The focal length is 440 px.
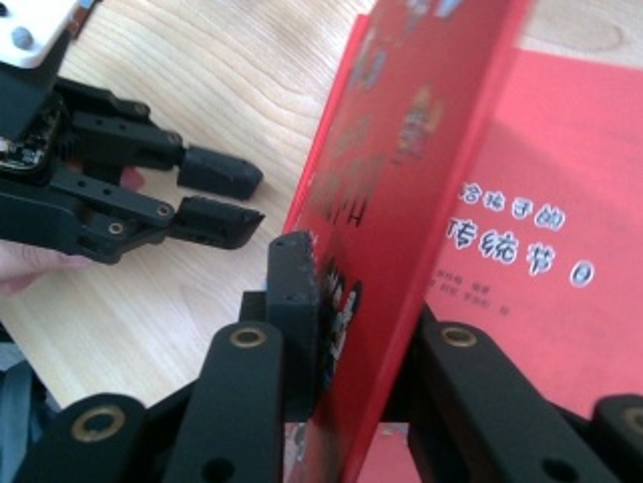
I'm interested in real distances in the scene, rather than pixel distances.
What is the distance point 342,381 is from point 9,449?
0.331 m

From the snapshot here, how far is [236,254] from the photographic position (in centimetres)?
24.3

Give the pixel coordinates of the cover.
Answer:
(408,172)

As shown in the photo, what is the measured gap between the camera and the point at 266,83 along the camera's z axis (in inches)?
9.53

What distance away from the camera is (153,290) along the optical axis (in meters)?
0.260

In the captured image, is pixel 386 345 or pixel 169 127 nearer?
pixel 386 345

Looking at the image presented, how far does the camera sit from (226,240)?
200mm

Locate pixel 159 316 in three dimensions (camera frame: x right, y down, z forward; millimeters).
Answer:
(-98, 46, 257)

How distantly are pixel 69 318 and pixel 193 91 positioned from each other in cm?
17.1

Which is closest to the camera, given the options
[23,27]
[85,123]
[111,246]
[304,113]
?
[23,27]

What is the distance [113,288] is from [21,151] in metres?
0.135

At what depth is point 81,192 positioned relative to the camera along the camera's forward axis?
0.152m

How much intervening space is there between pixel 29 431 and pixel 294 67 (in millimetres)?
311

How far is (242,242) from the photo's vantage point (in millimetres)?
204

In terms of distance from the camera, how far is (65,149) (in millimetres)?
179

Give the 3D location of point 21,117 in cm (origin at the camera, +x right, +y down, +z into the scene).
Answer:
(-10.0, -4.1, 13.7)

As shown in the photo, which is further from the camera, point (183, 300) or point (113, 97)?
point (183, 300)

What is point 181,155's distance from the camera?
21.2cm
